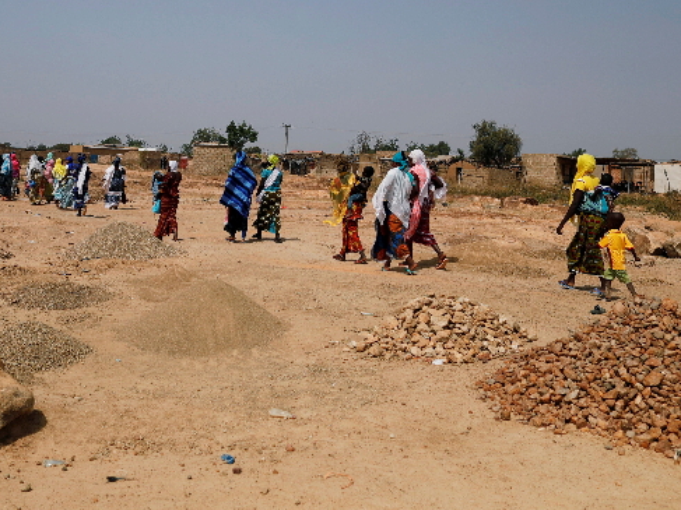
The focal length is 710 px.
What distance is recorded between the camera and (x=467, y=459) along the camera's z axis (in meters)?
4.27

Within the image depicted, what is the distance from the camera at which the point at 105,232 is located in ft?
35.6

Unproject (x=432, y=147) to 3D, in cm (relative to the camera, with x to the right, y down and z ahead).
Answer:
(1038, -1218, 8042)

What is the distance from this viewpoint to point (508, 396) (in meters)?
5.16

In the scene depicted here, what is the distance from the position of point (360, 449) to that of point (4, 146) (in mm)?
42464

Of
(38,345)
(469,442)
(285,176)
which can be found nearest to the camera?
(469,442)

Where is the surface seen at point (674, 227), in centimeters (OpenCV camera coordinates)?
(872, -74, 1899)

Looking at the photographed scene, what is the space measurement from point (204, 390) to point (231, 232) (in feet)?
24.5

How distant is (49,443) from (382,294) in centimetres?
486

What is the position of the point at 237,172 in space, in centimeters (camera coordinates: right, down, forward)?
(-180, -143, 1219)

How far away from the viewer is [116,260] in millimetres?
10170

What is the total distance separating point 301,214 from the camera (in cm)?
2034

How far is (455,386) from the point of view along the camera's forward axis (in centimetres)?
554

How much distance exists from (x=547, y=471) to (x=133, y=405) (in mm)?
2789

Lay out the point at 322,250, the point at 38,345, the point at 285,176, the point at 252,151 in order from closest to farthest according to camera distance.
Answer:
the point at 38,345
the point at 322,250
the point at 285,176
the point at 252,151

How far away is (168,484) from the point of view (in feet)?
12.5

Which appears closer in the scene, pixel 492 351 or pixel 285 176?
pixel 492 351

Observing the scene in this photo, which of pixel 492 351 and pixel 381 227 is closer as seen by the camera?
pixel 492 351

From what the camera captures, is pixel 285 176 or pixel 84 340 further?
pixel 285 176

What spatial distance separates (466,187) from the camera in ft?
114

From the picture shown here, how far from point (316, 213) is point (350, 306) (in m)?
13.5

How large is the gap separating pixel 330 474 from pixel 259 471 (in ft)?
1.33

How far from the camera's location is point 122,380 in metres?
5.53
